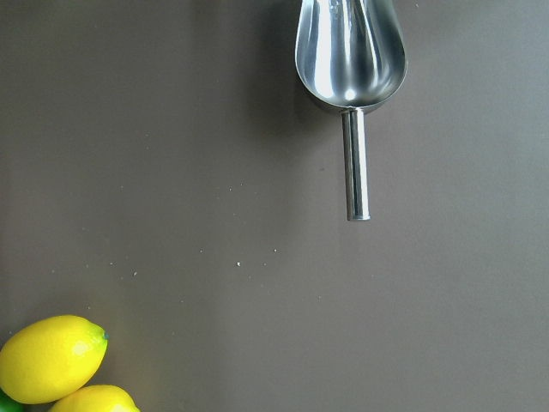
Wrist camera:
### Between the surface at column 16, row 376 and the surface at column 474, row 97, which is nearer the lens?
The surface at column 16, row 376

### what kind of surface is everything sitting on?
plain grey-brown flat surface

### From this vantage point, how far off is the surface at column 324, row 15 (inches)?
14.2 inches

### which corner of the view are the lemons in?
They're in the bottom left corner.

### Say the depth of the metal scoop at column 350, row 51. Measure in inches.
14.1 inches

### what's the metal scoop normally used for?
scooping ice or dry food

